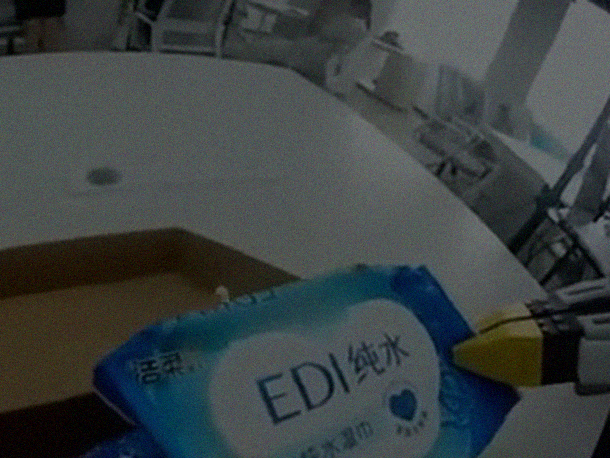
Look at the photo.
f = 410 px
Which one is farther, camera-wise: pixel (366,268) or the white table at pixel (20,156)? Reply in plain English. The white table at pixel (20,156) lies farther out.
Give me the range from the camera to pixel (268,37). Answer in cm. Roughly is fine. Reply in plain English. Somewhere near 288 cm.
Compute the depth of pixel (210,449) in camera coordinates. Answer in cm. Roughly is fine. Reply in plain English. 11 cm or so.
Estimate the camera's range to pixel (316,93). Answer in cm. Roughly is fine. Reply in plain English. Roughly 106 cm from the viewpoint.
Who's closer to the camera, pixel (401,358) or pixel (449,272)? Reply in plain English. Pixel (401,358) is closest.
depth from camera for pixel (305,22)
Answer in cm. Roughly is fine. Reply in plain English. 297 cm or so.
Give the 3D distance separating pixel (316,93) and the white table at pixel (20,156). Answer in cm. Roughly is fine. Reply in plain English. 80 cm
